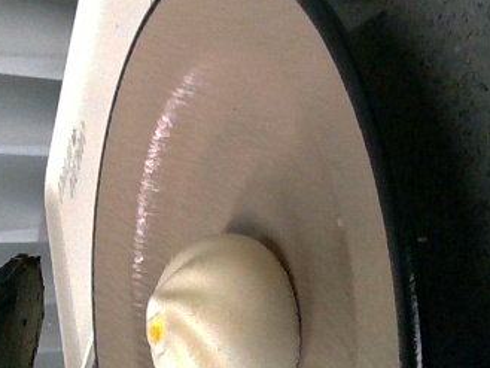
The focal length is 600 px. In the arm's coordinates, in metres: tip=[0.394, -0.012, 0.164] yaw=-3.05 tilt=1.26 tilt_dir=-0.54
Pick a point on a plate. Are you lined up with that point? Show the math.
Plate: at (243, 131)
Where the gripper would land, going straight down: (382, 267)
Gap right in the image ≈ -0.104 m
Gap up in the image ≈ 0.034 m
Image right, in the arm's axes = (cos(yaw), sin(yaw)) = (cos(-3.05), sin(-3.05)) = (-0.996, -0.091)
Image up, in the arm's axes = (-sin(yaw), cos(yaw)) = (0.091, -0.996)
Move = gap right × image right + gap up × image up = -0.104 × (-0.996, -0.091) + 0.034 × (0.091, -0.996) = (0.107, -0.024) m
Target = tip + move = (0.394, -0.012) + (0.107, -0.024) = (0.501, -0.036) m
Length of the move = √(0.107² + (-0.024)²) = 0.110 m
Lined up (within 0.02 m)? 0.110 ≥ 0.02, so no
